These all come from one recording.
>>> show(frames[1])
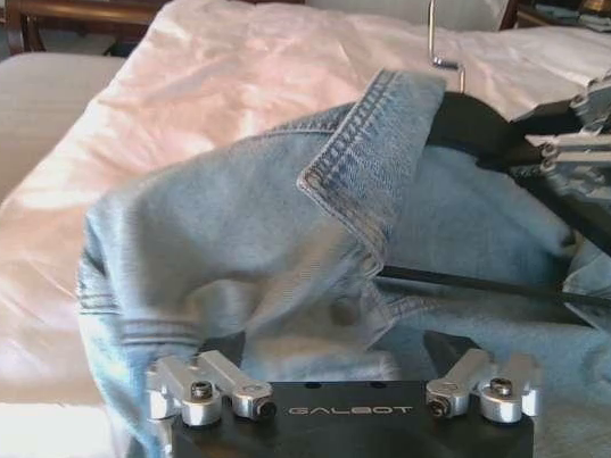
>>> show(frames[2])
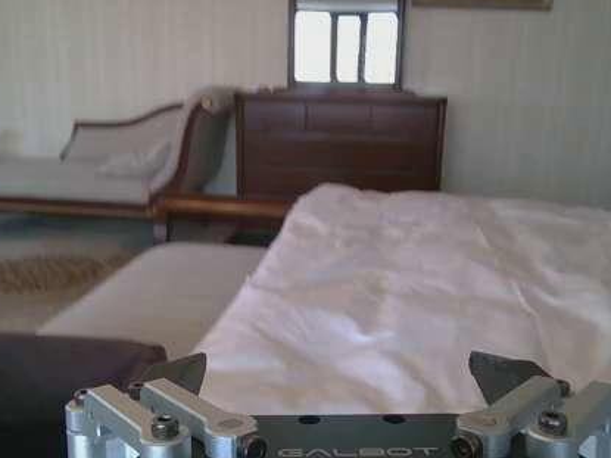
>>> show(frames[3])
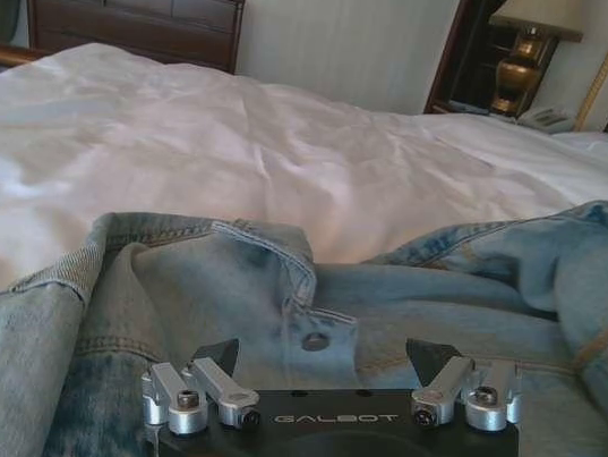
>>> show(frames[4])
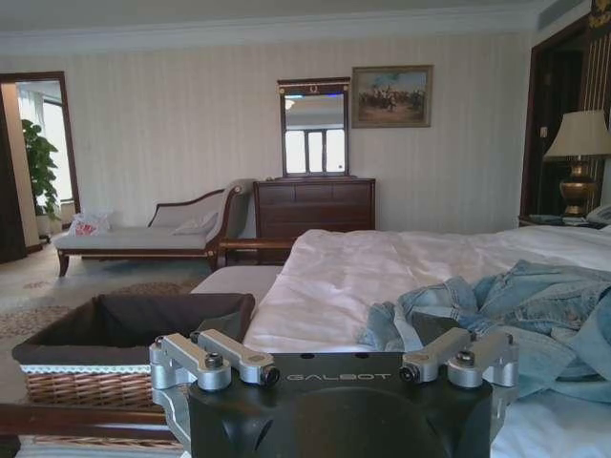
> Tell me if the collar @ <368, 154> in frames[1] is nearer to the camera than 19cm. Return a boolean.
false
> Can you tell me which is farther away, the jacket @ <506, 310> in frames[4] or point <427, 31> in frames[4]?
point <427, 31> in frames[4]
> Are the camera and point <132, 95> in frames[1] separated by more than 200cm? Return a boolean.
false
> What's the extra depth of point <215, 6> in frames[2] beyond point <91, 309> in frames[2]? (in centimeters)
~237.1cm
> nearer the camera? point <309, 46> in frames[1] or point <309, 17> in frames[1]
point <309, 46> in frames[1]
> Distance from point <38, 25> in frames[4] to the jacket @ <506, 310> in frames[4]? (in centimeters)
~507.6cm
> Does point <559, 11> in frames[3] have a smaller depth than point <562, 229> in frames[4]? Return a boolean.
false
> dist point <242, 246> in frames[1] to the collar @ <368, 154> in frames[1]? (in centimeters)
~9.0cm
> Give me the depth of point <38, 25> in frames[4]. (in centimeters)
~390.7cm
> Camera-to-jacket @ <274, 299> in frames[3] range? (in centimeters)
~27.0cm
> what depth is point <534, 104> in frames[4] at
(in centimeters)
~372.9cm
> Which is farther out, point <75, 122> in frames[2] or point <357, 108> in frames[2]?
point <75, 122> in frames[2]
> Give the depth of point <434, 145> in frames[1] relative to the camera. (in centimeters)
~31.3cm
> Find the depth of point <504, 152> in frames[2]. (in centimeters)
~367.7cm
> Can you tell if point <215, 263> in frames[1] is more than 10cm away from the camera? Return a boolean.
true
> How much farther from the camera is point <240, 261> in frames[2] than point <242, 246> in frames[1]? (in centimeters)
139.9cm
